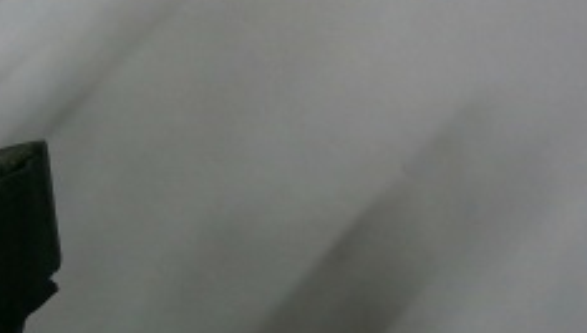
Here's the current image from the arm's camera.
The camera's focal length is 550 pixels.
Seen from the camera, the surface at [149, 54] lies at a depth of 141mm.
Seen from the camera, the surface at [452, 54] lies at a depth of 149mm.
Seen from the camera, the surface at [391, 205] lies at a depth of 143mm.
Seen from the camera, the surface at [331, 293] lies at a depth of 140mm.
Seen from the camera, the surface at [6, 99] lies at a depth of 137mm.
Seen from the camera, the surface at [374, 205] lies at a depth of 143mm.
